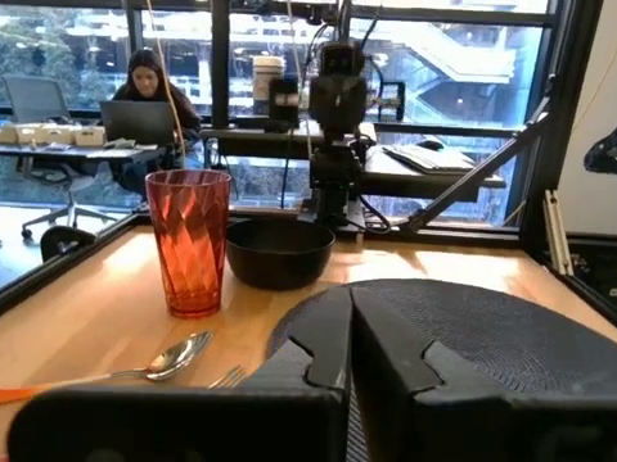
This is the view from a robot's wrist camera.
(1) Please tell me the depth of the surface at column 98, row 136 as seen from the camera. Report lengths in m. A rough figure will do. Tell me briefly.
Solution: 2.22 m or so.
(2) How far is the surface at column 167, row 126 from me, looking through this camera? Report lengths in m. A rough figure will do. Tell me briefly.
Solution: 2.25 m.
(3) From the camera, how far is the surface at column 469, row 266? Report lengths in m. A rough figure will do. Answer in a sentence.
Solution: The surface at column 469, row 266 sits about 0.67 m away.
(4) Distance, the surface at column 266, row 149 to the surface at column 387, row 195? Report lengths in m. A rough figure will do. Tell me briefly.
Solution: 0.33 m
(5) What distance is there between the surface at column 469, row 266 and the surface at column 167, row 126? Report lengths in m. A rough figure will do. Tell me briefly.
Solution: Close to 1.98 m.
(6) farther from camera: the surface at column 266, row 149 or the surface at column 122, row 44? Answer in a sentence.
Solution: The surface at column 122, row 44, it's more distant.
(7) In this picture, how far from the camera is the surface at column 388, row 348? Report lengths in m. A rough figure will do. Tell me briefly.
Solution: Somewhere near 0.07 m.
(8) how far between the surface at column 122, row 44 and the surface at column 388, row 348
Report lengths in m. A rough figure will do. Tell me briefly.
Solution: Estimated: 3.72 m.
